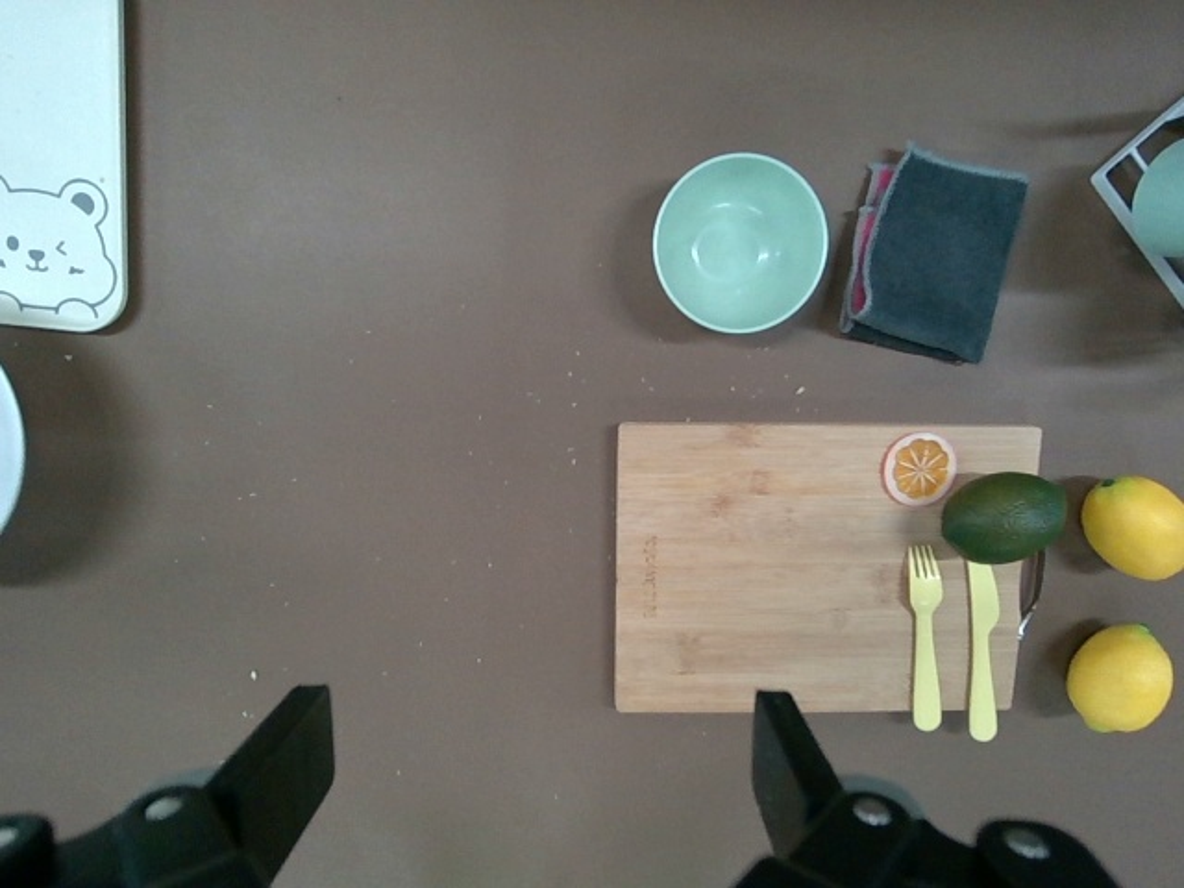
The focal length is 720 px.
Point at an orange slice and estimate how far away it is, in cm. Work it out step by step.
Pixel: (918, 463)
Opposite edges: (883, 468), (955, 468)
Apparent size = 955 - 883 = 72 px
Actual size ≈ 5.6 cm
Depth = focal length · actual size / apparent size = 720 · 5.6 / 72 = 56.0 cm
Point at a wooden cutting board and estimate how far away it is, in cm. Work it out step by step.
Pixel: (763, 535)
Opposite edges: (828, 426), (828, 711)
Apparent size = 711 - 426 = 285 px
Actual size ≈ 23.5 cm
Depth = focal length · actual size / apparent size = 720 · 23.5 / 285 = 59.4 cm
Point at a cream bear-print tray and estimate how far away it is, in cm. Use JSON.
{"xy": [63, 221], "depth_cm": 53.1}
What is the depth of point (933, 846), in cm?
10.2
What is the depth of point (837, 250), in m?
0.54
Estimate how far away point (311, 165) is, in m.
0.53
